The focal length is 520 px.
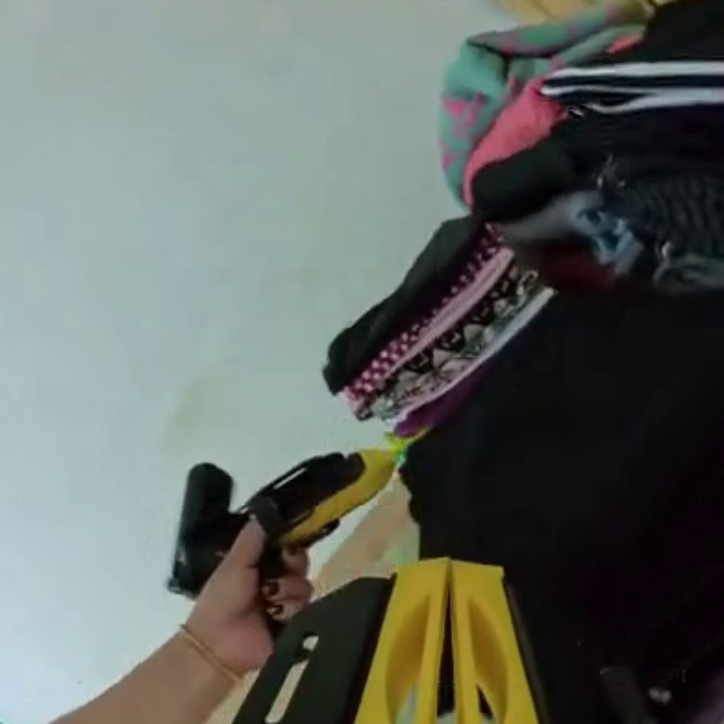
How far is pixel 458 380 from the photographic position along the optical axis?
0.751m

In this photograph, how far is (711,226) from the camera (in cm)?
44.9

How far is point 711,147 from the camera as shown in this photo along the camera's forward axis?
429 mm

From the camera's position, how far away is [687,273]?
1.746 feet

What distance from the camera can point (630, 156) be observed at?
1.716 ft
